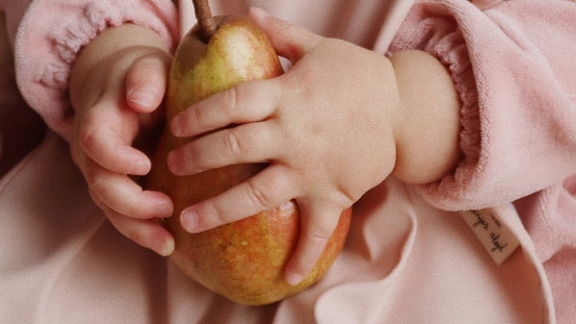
Let me know the depth of the gathered cuff near [463, 83].
=> Around 0.49 m.
Distance from the pear near [263, 233] to the gathered cuff near [463, 83]?
=> Around 0.09 m.
Give me the range from the camera to the pear near [263, 233].
=> Around 0.45 m.
So how far away from us is pixel [329, 57] in this picture?
=> Around 0.47 m.
pixel [359, 95] further than 0.8 m from cam
Answer yes or no.
=> No.
Please report the distance between the lens and pixel [420, 168].
=> Around 0.49 m.
